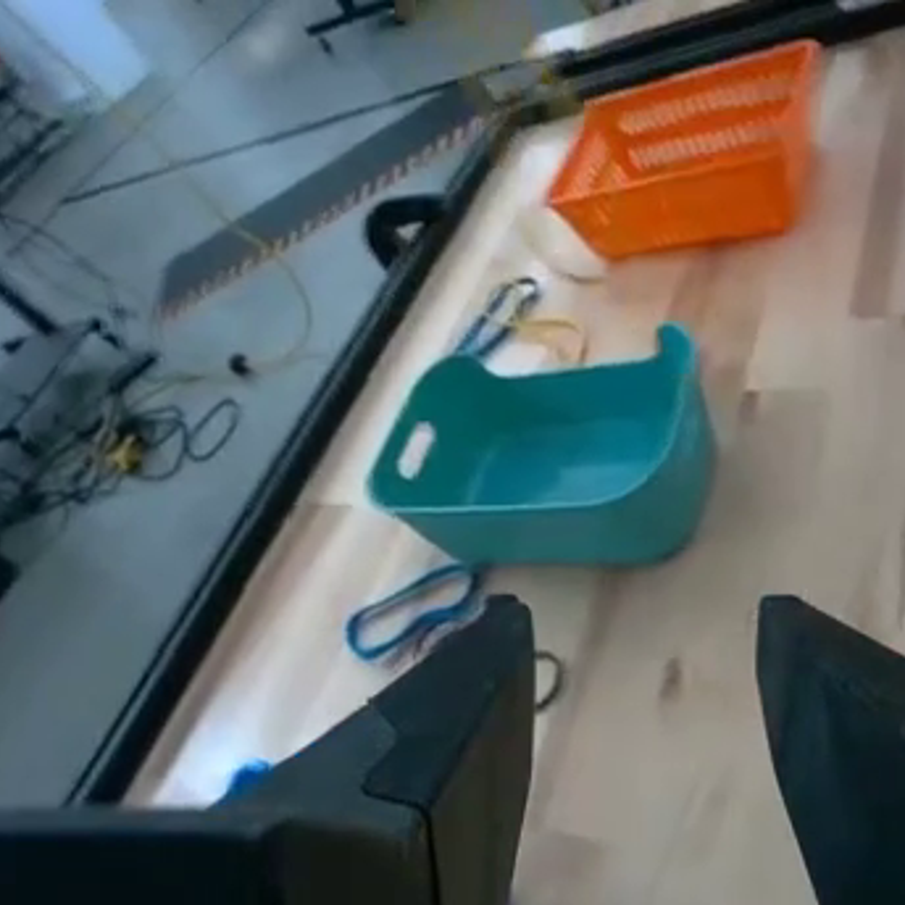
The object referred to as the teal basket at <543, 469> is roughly 6.4 in long.
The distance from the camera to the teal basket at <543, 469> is 17.3 in.
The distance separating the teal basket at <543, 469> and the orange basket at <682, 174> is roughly 7.1 in.
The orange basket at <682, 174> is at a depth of 18.3 in.
